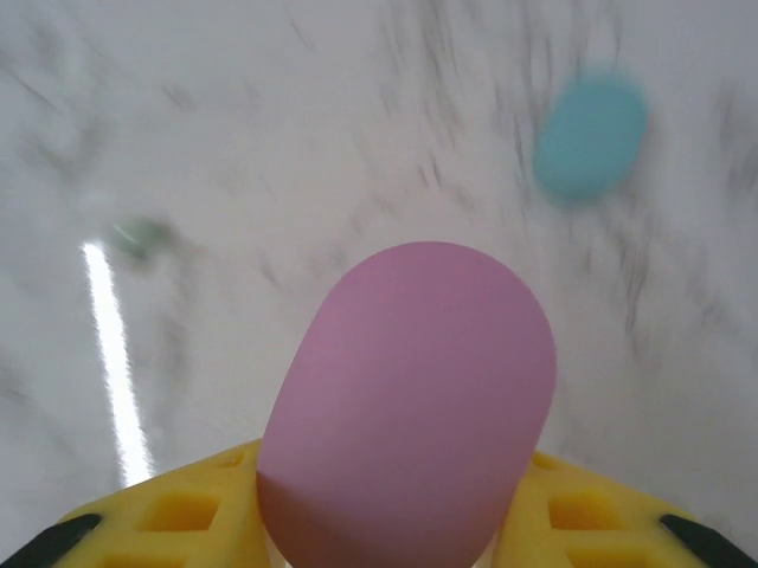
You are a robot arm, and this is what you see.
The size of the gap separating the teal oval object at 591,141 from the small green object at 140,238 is 17.1 cm.
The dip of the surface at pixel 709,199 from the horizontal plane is 0 degrees.
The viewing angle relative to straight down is 13 degrees.
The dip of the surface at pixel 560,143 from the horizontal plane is 3 degrees.
